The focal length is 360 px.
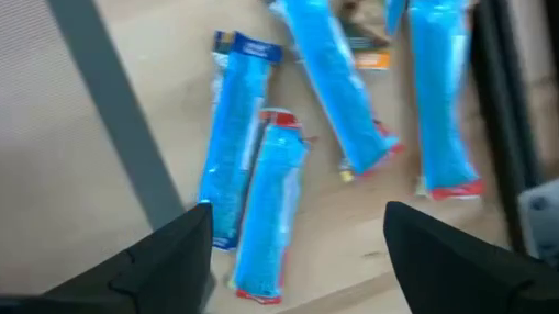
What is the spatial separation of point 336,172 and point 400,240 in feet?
0.47

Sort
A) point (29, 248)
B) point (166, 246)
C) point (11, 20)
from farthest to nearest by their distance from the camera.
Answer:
1. point (29, 248)
2. point (11, 20)
3. point (166, 246)

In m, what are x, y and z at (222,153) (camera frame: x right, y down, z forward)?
(-0.034, -0.002, 0.215)

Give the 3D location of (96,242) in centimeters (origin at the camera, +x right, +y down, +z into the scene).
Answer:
(-12.3, 5.7, 23.7)

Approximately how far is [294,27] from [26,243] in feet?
0.72

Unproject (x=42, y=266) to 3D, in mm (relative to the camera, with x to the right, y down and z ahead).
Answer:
(-160, 74, 237)

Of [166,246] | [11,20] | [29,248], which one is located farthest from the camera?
[29,248]

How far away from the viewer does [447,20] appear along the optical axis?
206 millimetres

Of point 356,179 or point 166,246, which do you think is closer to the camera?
point 166,246

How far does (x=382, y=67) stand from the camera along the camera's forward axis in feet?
0.68

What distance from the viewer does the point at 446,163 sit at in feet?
0.73

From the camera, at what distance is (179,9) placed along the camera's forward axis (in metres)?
0.21

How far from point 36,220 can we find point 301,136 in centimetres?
18.1

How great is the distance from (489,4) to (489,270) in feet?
0.66

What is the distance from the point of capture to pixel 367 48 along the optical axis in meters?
0.21

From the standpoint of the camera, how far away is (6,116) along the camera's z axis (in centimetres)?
21.6

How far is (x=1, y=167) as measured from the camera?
222 mm

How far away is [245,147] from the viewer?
216 millimetres

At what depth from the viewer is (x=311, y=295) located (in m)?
0.26

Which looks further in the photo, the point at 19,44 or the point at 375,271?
the point at 375,271

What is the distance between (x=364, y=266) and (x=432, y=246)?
184 millimetres

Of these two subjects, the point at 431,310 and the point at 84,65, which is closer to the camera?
the point at 431,310

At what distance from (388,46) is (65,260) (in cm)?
24.8
